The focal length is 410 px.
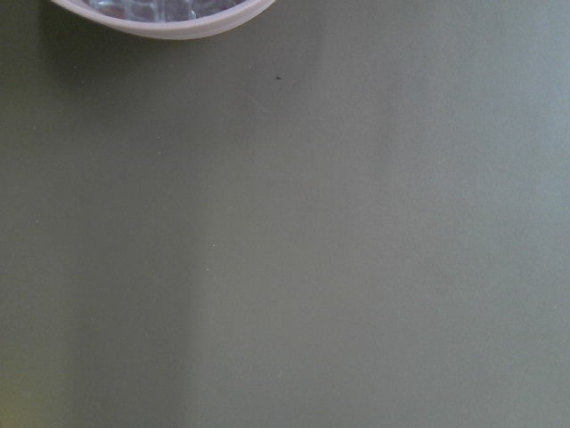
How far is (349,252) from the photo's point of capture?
1.022 ft

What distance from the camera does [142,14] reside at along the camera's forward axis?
0.247 m

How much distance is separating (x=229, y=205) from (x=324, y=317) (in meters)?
0.112

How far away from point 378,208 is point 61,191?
0.235 meters

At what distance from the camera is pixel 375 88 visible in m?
0.304

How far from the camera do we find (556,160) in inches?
12.25

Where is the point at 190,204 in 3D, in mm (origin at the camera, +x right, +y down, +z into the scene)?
(-71, -6, 306)

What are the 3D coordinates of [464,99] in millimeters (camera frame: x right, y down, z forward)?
(133, -84, 306)

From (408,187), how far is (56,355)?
0.294m

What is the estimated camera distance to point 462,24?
11.90 inches

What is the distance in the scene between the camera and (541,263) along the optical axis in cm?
31.6

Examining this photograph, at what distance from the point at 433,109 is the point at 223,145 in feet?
0.517

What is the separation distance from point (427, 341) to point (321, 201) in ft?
0.446

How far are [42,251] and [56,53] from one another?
14.4 cm

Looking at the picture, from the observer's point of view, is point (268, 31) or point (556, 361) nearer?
point (268, 31)

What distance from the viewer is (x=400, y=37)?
30.2cm

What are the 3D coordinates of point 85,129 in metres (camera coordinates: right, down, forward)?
(-0.146, -0.060, 0.300)

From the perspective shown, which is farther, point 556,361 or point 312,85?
point 556,361

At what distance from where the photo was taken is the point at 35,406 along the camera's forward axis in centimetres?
31.2

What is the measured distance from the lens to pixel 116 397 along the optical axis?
31.4 centimetres
